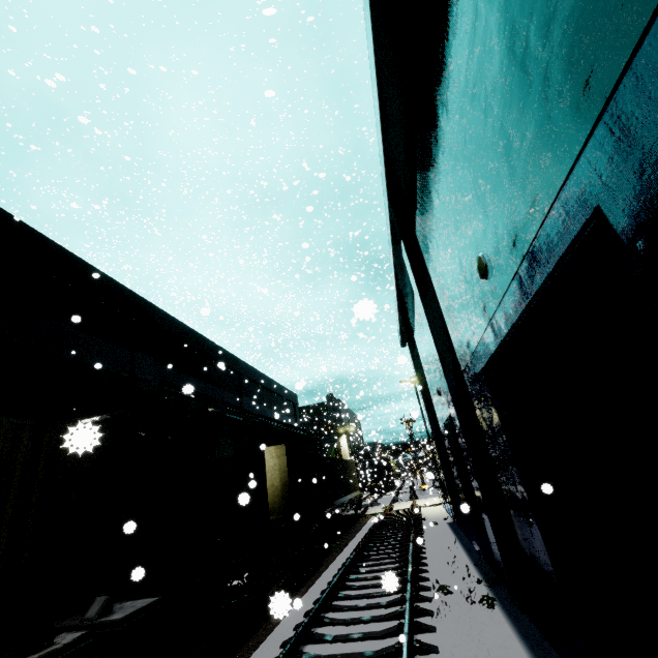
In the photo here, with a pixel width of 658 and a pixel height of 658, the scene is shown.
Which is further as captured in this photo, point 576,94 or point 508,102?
point 508,102

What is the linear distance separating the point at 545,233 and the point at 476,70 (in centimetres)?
242

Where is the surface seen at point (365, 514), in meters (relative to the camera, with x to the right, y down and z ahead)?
(2.86, 14.62, 26.12)

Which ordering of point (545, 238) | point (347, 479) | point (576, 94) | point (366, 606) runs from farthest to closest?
point (347, 479) > point (366, 606) > point (545, 238) > point (576, 94)

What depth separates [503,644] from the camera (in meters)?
5.59

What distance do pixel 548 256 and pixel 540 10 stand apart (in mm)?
2169

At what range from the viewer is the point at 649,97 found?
2.09 m

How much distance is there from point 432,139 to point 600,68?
16.0 ft

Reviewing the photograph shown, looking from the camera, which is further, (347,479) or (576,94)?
(347,479)

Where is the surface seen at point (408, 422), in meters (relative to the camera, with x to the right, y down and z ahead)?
(11.44, 13.58, 48.18)

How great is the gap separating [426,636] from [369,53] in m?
11.1

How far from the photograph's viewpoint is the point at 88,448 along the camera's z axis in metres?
1.99

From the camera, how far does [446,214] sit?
282 inches

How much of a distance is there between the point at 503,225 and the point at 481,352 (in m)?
3.22

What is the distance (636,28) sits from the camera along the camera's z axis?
81.3 inches

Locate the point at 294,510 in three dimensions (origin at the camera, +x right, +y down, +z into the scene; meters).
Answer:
(-1.26, 6.48, 11.83)

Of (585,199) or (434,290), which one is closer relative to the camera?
(585,199)

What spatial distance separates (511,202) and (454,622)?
7.64m

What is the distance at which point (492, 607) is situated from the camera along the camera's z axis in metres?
6.54

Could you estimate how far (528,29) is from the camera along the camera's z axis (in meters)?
3.08

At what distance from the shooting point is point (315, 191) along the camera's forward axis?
8668 millimetres

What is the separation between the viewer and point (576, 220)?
304 cm

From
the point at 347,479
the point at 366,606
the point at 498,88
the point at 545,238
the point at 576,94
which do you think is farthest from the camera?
the point at 347,479
